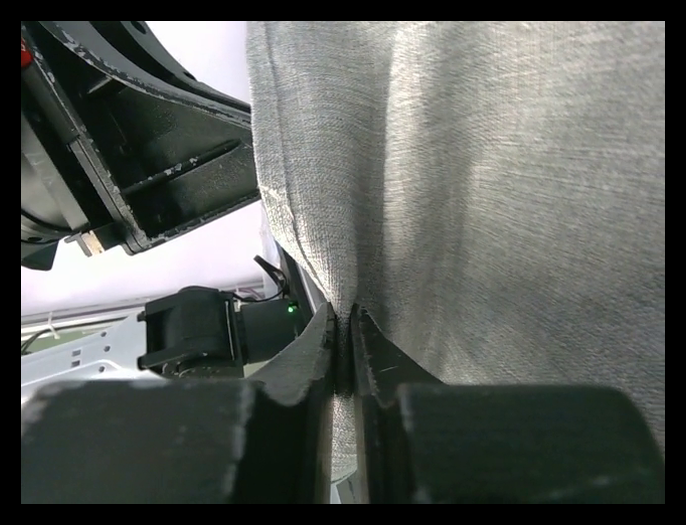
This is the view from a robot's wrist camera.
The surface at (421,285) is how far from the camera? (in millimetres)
147 mm
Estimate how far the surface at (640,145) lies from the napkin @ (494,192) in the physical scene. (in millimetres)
41 mm
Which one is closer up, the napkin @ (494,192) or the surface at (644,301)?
The surface at (644,301)
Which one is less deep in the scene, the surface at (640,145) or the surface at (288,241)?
The surface at (640,145)
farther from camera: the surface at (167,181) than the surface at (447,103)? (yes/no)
Yes
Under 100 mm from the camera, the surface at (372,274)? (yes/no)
No
